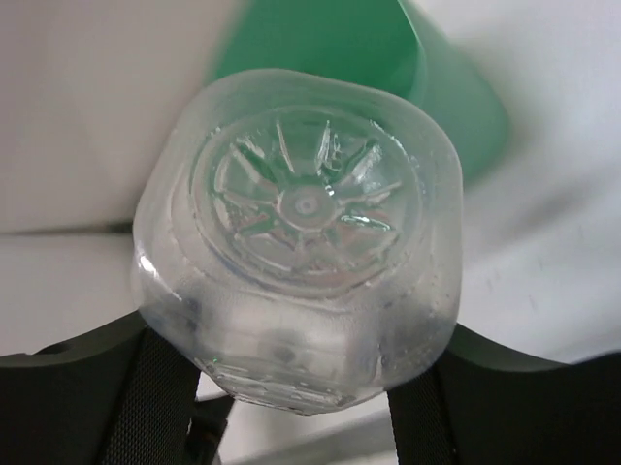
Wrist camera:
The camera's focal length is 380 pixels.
camera-to-point (x=565, y=48) distance (centimetres) ... 38.8
point (x=104, y=384) camera distance (centimetres) ... 7.0
point (x=123, y=204) or point (x=530, y=243) farther away ... point (x=123, y=204)
larger camera distance point (x=67, y=355) or point (x=408, y=83) ... point (x=408, y=83)
point (x=63, y=69) ↔ point (x=67, y=355) distance (centimetres) ... 71.7
point (x=63, y=69) range from camera (centimetres) ... 61.6
